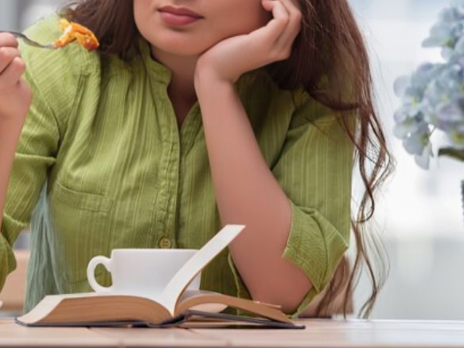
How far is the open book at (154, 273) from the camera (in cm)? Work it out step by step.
Opposite edges: (17, 320), (288, 316)
True size ≈ 26.8 cm
Size in the image = √((288 - 17)² + (320 - 316)²) = 271 px
Focal length ≈ 4630 px
Distance from the camera = focal length × true size / size in the image = 4630 × 26.8 / 271 = 457.9 cm
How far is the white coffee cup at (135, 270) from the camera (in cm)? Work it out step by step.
Opposite edges: (87, 264), (184, 265)
True size ≈ 9.6 cm
Size in the image = √((184 - 87)² + (265 - 264)²) = 97 px
Distance from the camera = focal length × true size / size in the image = 4630 × 9.6 / 97 = 458.2 cm
